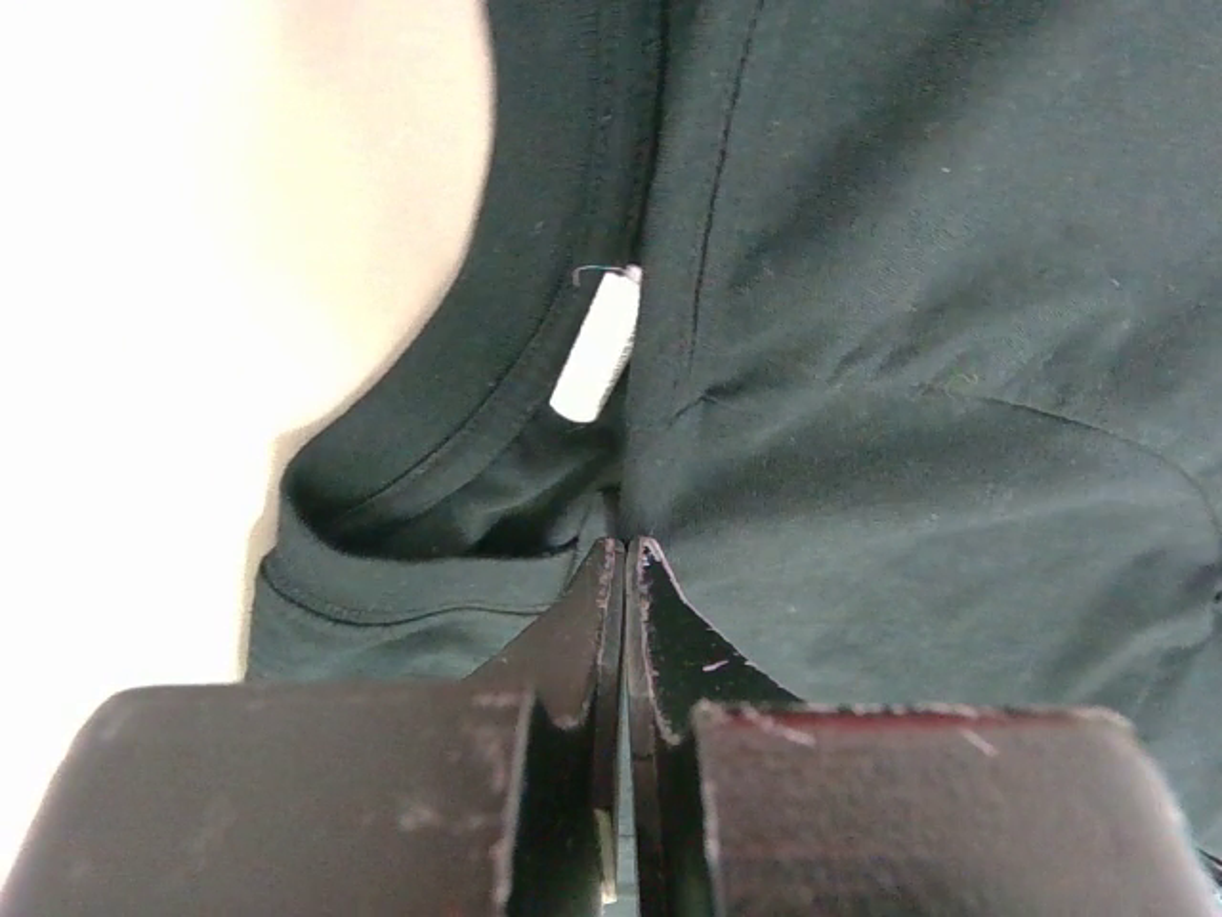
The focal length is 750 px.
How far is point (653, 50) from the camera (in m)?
0.123
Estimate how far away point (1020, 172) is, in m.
0.142
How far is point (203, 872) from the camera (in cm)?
3.0
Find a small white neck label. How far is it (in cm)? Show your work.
Pixel: (596, 344)
Endpoints: (569, 422), (637, 266)
Span in the image = √((637 − 569)² + (422 − 266)²) = 170 px
Physical span ≈ 3.5 cm
Distance from the camera = focal length × physical span ÷ span in the image = 750 × 3.5 ÷ 170 = 15.4 cm
